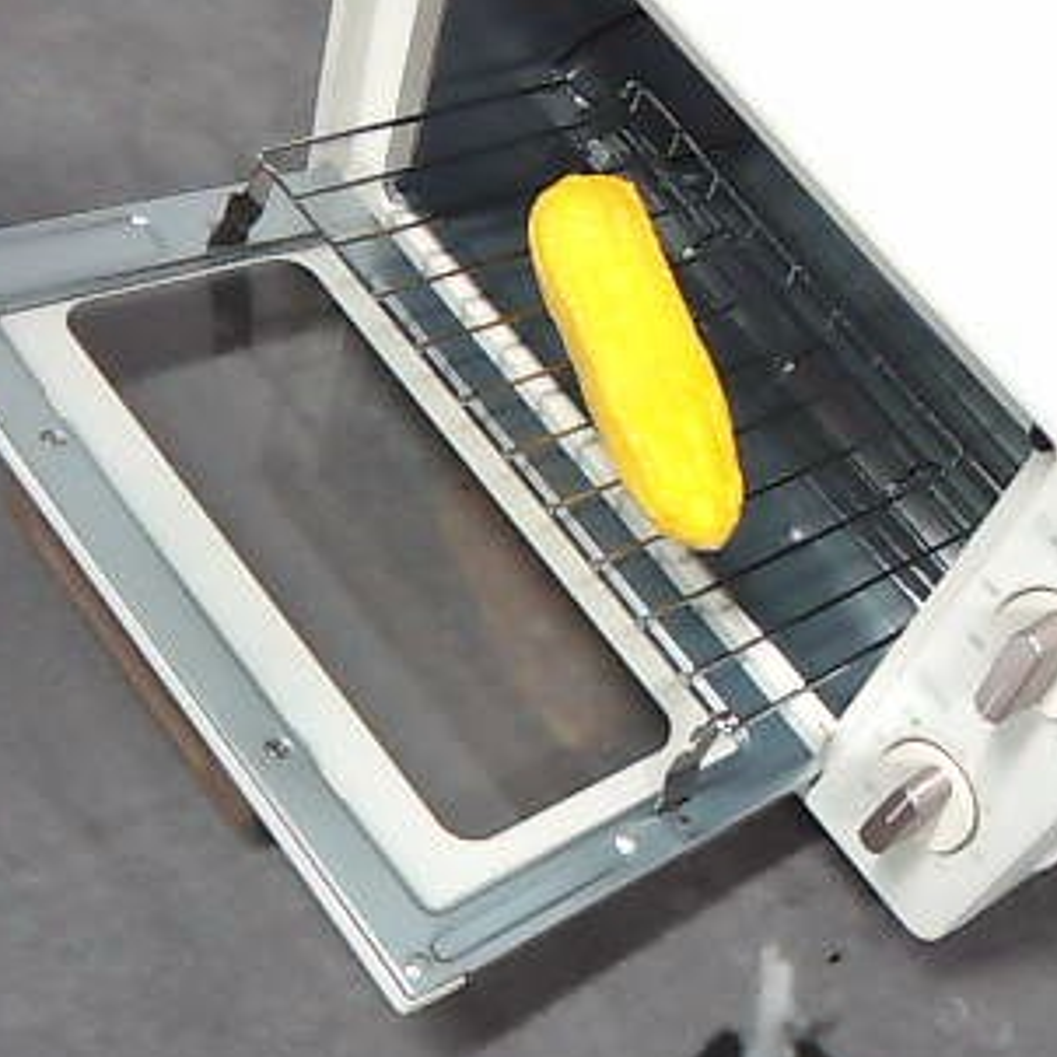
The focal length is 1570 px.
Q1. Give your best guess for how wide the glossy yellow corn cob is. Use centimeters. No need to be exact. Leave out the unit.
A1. 4

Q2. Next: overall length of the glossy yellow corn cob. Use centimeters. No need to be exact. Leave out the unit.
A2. 13

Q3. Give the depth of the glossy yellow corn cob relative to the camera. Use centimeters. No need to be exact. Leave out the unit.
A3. 47

